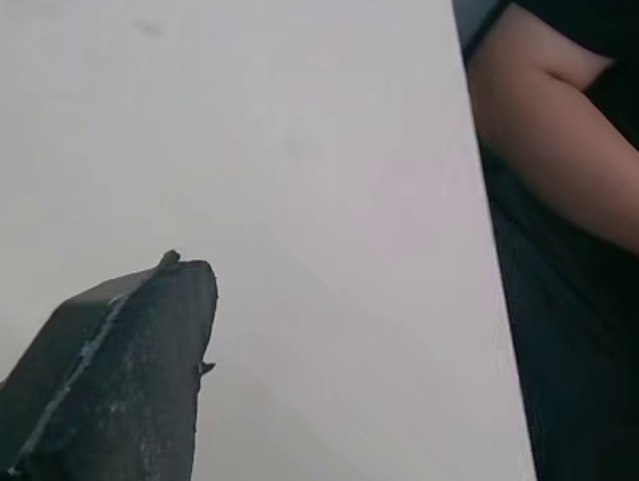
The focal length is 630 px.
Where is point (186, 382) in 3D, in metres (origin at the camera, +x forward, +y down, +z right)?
(0.088, 0.019, -0.018)

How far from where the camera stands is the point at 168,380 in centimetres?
8.0

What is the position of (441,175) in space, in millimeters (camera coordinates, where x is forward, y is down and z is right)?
(249, -26, 48)

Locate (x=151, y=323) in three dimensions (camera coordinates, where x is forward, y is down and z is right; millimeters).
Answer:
(76, 10, -20)

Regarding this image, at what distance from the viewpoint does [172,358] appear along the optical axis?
0.083 metres

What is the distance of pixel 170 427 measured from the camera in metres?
0.079

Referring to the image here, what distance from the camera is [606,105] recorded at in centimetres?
56.6

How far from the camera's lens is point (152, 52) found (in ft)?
0.720

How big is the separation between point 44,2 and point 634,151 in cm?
48.6

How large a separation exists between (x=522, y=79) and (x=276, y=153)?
1.340ft

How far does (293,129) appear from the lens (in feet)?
0.734

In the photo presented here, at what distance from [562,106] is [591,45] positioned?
2.42 inches

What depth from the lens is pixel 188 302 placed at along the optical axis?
93mm

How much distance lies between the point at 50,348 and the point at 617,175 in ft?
1.758

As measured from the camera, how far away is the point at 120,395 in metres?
0.067

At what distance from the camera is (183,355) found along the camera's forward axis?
0.088m
